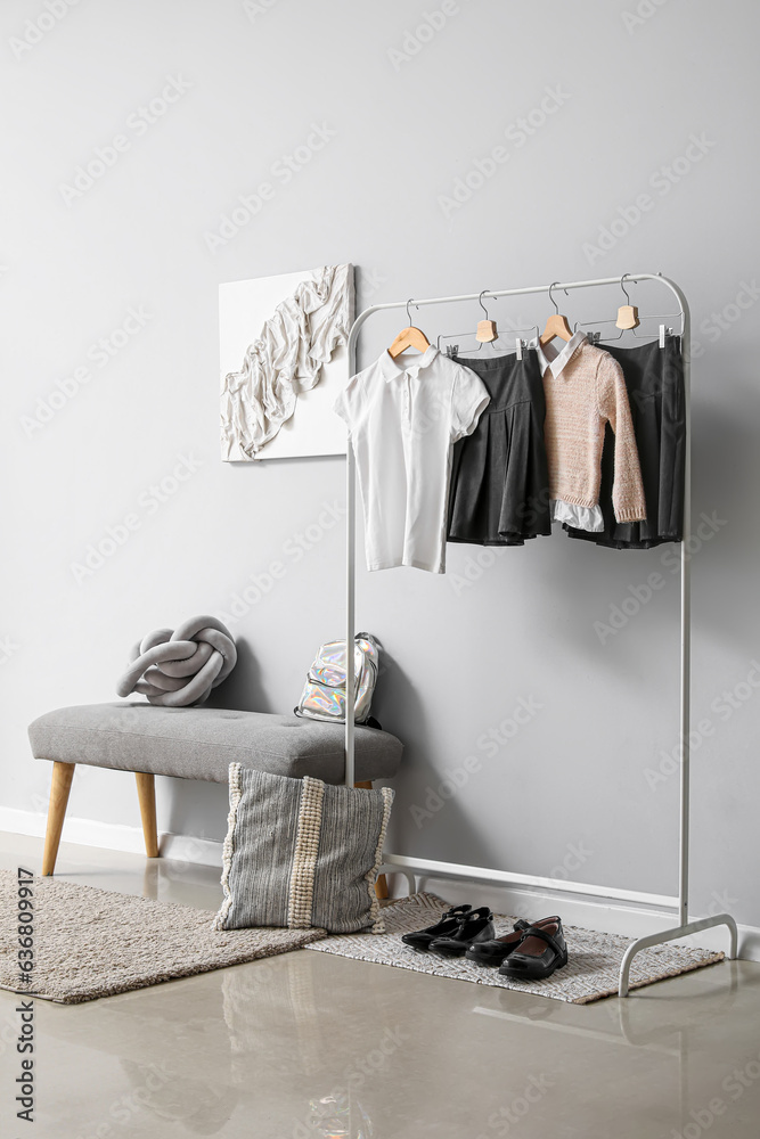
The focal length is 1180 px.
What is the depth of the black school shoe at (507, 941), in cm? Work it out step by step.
Opposite edges: (472, 960), (539, 924)
Real size parallel to the image plane ≈ 16.6 cm
Apparent size = √((539 − 472)² + (960 − 924)²) = 76 px
Distance from the camera = focal length × real size / apparent size = 1180 × 16.6 / 76 = 257.7 cm
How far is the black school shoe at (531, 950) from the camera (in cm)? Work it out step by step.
Opposite edges: (502, 962), (567, 962)
Real size parallel to the image plane ≈ 13.9 cm
Apparent size = 567 − 502 = 65 px
Distance from the camera = focal length × real size / apparent size = 1180 × 13.9 / 65 = 252.3 cm
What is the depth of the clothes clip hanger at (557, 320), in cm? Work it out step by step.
Opposite edges: (552, 286), (541, 346)
Real size parallel to the image plane ≈ 14.4 cm
Apparent size = √((552 − 541)² + (346 − 286)²) = 61 px
Distance from the camera = focal length × real size / apparent size = 1180 × 14.4 / 61 = 278.6 cm
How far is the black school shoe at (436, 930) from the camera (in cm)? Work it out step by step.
Opposite edges: (404, 944), (471, 905)
Real size parallel to the image plane ≈ 18.0 cm
Apparent size = √((471 − 404)² + (944 − 905)²) = 78 px
Distance from the camera = focal length × real size / apparent size = 1180 × 18.0 / 78 = 272.3 cm
